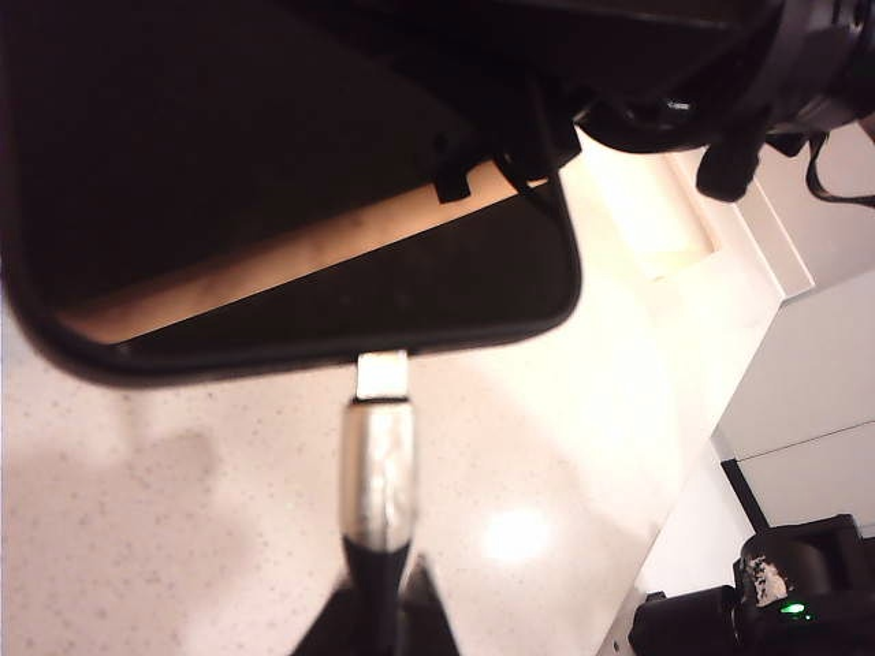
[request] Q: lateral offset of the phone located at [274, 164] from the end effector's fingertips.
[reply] Estimate: 1.3 cm to the left.
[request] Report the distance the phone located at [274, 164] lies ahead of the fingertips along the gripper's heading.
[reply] Approx. 1.5 cm.
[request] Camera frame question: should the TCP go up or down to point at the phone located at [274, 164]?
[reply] Direction: up.
